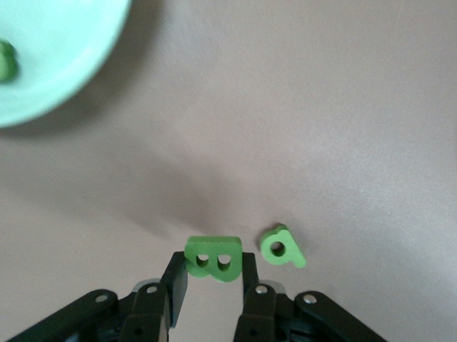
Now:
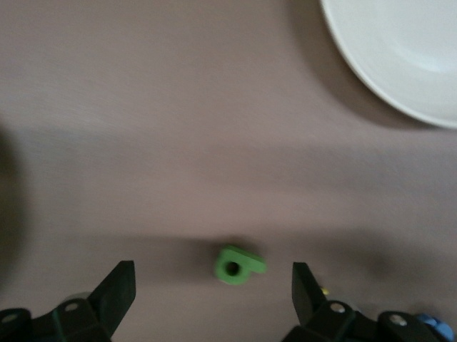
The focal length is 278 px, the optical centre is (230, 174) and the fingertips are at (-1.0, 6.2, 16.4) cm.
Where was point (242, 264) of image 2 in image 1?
[290, 249]
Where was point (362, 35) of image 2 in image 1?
out of view
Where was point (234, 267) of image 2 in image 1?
[278, 248]
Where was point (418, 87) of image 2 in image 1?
out of view
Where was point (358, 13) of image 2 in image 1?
out of view
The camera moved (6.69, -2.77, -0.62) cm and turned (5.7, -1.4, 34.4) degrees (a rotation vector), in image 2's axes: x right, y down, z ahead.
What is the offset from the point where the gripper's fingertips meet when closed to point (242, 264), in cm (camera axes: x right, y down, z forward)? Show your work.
In image 1: (290, 249)
Lens distortion: small
With the camera's turn undone = (290, 249) rotated by (-5.7, 1.4, -34.4) degrees = (340, 227)
Shift in x = 340 - 242 = 98 px
Pixels from centre = 340 - 230 = 110 px
Depth = (focal length * move right - pixels from centre * move ahead) / shift = (278 * 6.69 - 110 * (-0.62)) / 98 = (1859.82 - (-68.2)) / 98 = 1928.02 / 98 = 19.7 cm
Right of the camera = (x - centre x) * depth / focal length = (242 - 230) * 19.7 / 278 = 0.9 cm
Down from the camera = (y - centre y) * depth / focal length = (264 - 174) * 19.7 / 278 = 6.4 cm
From the fingertips = (right, down, depth) - fingertips = (0.9, 6.4, 19.7) - (-1.0, 6.2, 16.4) = (1.9, 0.2, 3.3) cm
Between the fingers? no
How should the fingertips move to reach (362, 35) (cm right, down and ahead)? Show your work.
In image 1: out of view, so can't triangulate
Depth by eye ~ 17.3 cm
Right of the camera = (x - centre x) * depth / focal length = (362 - 230) * 17.3 / 278 = 8.2 cm
Down from the camera = (y - centre y) * depth / focal length = (35 - 174) * 17.3 / 278 = -8.7 cm
From the fingertips = (right, down, depth) - fingertips = (8.2, -8.7, 17.3) - (-1.0, 6.2, 16.4) = (9.2, -14.9, 0.9) cm
Between the fingers? no
